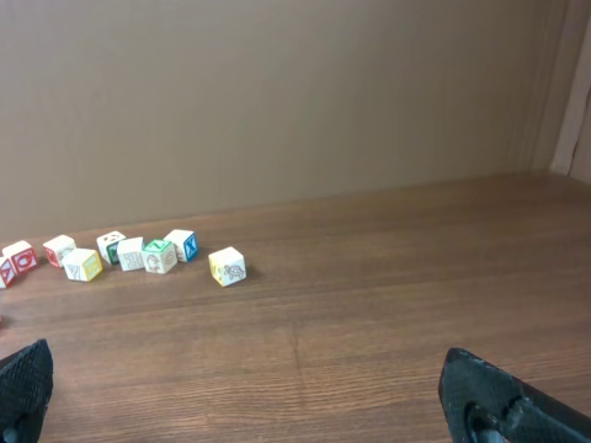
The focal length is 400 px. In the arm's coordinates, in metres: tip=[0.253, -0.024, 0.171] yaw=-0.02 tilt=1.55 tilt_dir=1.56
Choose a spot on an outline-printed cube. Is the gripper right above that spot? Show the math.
Outline-printed cube: pixel (159, 256)
Spot straight below the gripper: below the image
Gap right in the image: about -0.127 m
Gap up in the image: about 0.344 m
Image right, in the arm's axes = (cos(yaw), sin(yaw)) = (cos(-0.02), sin(-0.02)) = (1.000, -0.020)
Image up, in the arm's axes = (-sin(yaw), cos(yaw)) = (0.020, 1.000)
Move = gap right * image right + gap up * image up = -0.127 * (1.000, -0.020) + 0.344 * (0.020, 1.000) = (-0.120, 0.347) m
Target = tip + move = (0.253, -0.024) + (-0.120, 0.347) = (0.133, 0.323) m
Distance to move = sqrt((-0.120)^2 + 0.347^2) = 0.367 m
Lined up (within 0.02 m)? 0.367 >= 0.02, so no
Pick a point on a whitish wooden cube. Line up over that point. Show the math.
Whitish wooden cube: pixel (228, 263)
Spot straight below the gripper: below the image
Gap right in the image: about -0.040 m
Gap up in the image: about 0.309 m
Image right, in the arm's axes = (cos(yaw), sin(yaw)) = (cos(-0.02), sin(-0.02)) = (1.000, -0.020)
Image up, in the arm's axes = (-sin(yaw), cos(yaw)) = (0.020, 1.000)
Move = gap right * image right + gap up * image up = -0.040 * (1.000, -0.020) + 0.309 * (0.020, 1.000) = (-0.034, 0.310) m
Target = tip + move = (0.253, -0.024) + (-0.034, 0.310) = (0.219, 0.286) m
Distance to move = sqrt((-0.034)^2 + 0.310^2) = 0.312 m
Lined up before the move (within 0.02 m)? 0.312 >= 0.02, so no
